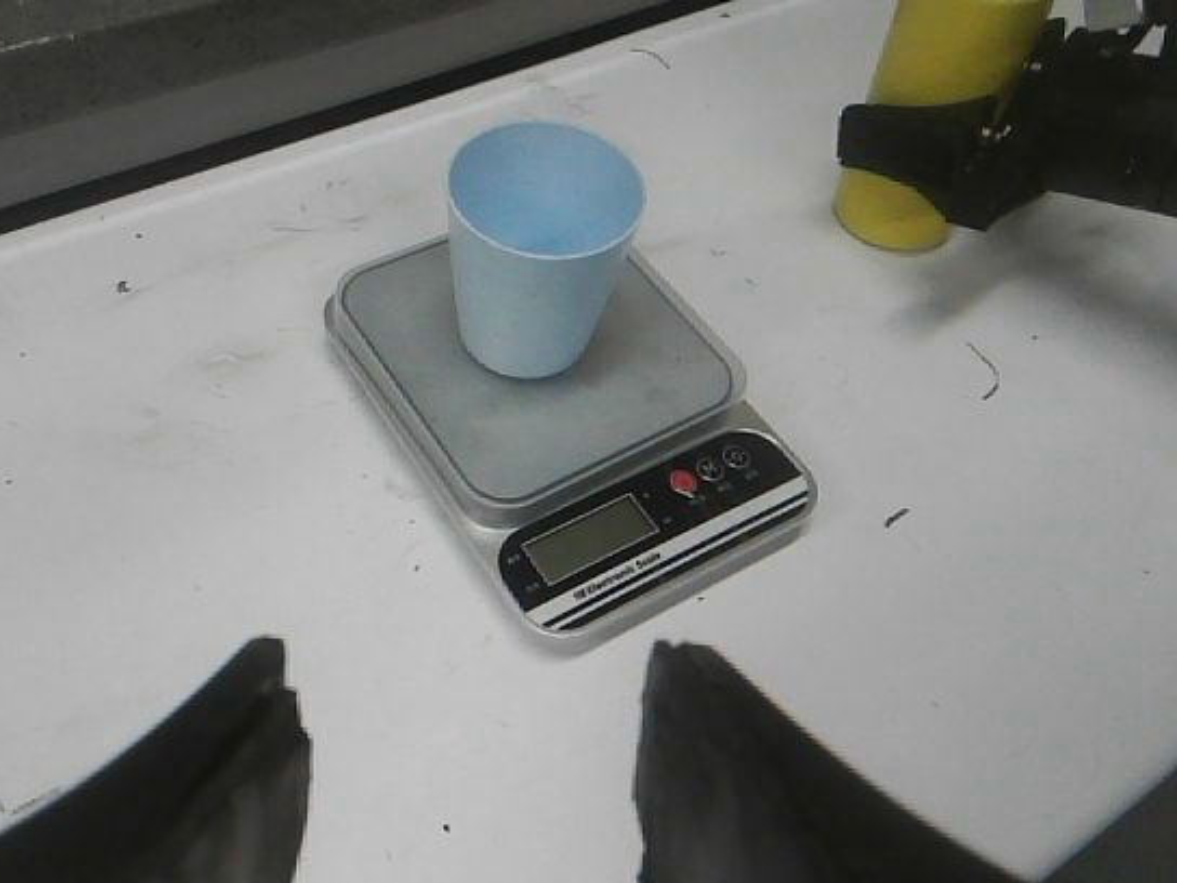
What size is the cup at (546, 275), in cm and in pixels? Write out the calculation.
Real size ≈ 9.9 cm
Endpoints: (546, 122), (546, 375)
Size in the image = 375 - 122 = 253 px
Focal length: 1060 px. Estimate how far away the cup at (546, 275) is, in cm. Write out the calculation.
Depth = focal length × real size / size in the image = 1060 × 9.9 / 253 = 41.5 cm
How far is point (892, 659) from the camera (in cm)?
42.6
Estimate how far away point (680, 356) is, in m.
0.46
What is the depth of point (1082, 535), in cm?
46.9
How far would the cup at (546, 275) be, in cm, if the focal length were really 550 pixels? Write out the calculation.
Depth = focal length × real size / size in the image = 550 × 9.9 / 253 = 21.5 cm
